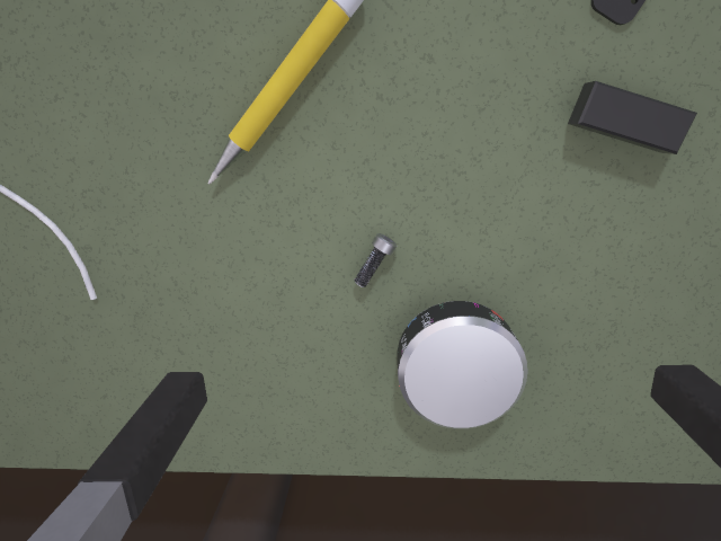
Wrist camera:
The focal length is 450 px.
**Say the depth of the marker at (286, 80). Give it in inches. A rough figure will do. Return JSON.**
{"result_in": 10}

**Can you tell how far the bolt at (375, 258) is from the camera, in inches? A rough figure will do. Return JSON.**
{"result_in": 12}

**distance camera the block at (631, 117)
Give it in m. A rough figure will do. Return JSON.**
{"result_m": 0.26}

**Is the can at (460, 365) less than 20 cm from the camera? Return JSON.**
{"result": false}

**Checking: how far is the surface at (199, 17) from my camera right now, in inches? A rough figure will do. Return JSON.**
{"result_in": 11}

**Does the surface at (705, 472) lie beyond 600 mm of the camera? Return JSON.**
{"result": false}

